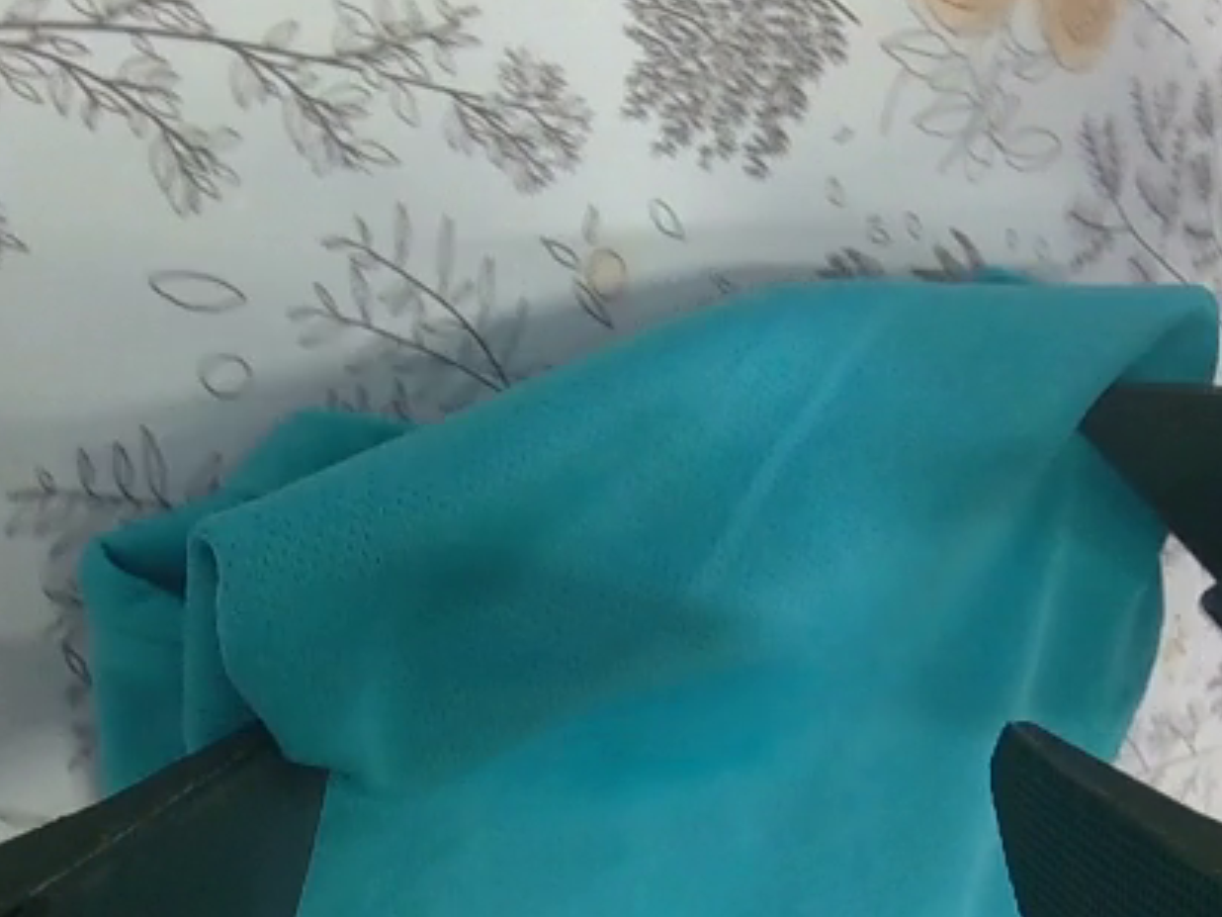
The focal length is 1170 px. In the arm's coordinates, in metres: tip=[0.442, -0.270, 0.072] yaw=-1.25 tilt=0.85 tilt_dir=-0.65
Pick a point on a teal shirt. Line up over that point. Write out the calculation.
Teal shirt: at (683, 654)
Spot straight below the gripper: (570, 696)
Gap right in the picture ≈ 0.020 m
Gap up in the picture ≈ 0.000 m
Picture right, in the arm's axes = (cos(yaw), sin(yaw)) = (cos(-1.25), sin(-1.25)) = (0.315, -0.949)
Picture up, in the arm's axes = (-sin(yaw), cos(yaw)) = (0.949, 0.315)
Move = gap right × picture right + gap up × picture up = 0.020 × (0.315, -0.949) + 0.000 × (0.949, 0.315) = (0.006, -0.019) m
Goal = tip + move = (0.442, -0.270) + (0.006, -0.019) = (0.448, -0.289) m
Length of the move = √(0.006² + (-0.019)²) = 0.01992 m
Lined up already (within 0.02 m)? 0.01992 < 0.02, so yes
